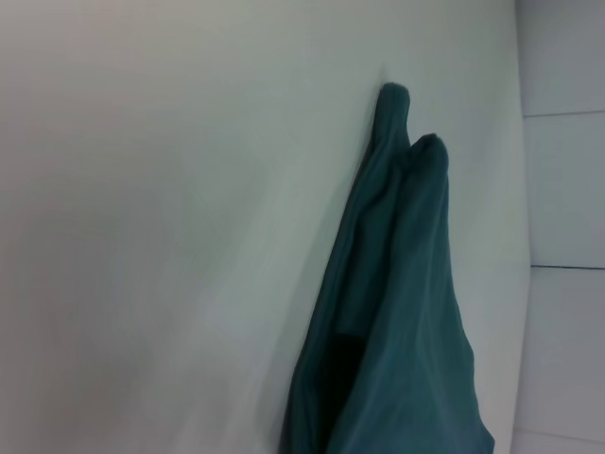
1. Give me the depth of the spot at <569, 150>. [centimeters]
The spot at <569, 150> sits about 103.0 cm away.
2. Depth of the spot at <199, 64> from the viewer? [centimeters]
It's roughly 16.9 cm from the lens.
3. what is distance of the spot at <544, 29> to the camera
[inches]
It's roughly 35.5 in from the lens.
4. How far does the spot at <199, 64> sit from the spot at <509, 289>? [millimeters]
Estimated: 815 mm.
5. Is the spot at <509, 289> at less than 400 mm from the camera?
No.
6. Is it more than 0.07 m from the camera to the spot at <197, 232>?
Yes.
